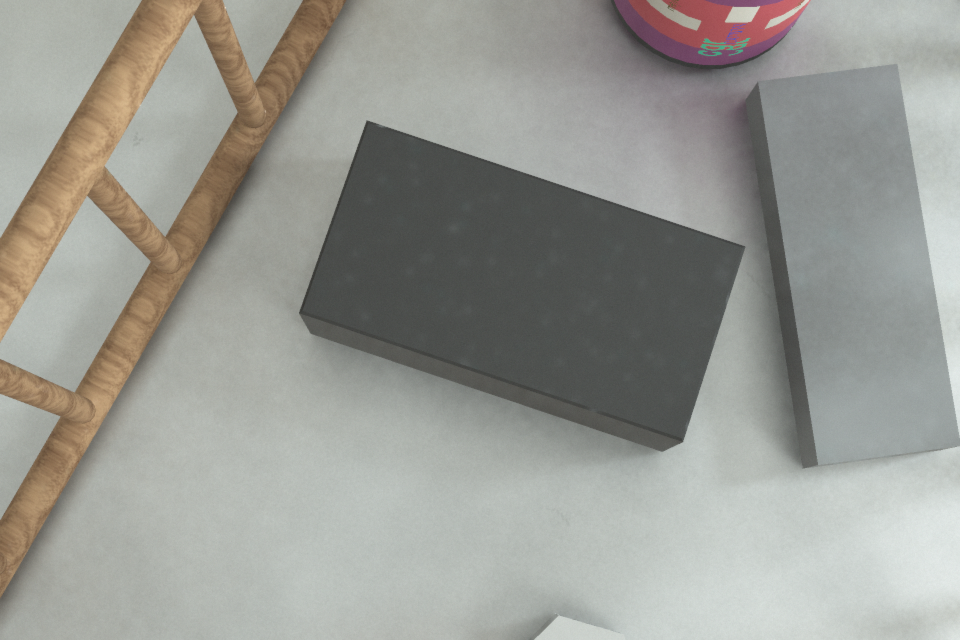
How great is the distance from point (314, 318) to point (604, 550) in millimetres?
110

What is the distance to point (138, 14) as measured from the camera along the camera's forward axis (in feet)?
1.257

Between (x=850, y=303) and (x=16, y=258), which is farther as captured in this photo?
(x=850, y=303)

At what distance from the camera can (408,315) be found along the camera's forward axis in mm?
479

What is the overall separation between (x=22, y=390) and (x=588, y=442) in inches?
6.71

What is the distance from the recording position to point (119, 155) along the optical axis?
530 mm

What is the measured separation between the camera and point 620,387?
47.8 centimetres

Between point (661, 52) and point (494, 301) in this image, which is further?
point (661, 52)

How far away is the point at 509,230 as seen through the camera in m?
0.483

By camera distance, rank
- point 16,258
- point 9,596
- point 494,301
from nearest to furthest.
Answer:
point 16,258, point 494,301, point 9,596

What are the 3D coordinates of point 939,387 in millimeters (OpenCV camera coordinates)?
(127, 19, 505)

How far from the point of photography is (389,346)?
0.486 m

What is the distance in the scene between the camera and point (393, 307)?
0.479 m

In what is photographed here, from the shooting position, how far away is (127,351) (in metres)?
0.511

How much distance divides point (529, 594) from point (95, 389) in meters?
0.135

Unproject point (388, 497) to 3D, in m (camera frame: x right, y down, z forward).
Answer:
(-0.026, 0.050, 0.519)

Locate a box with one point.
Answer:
(521, 287)

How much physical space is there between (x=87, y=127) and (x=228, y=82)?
0.096 meters
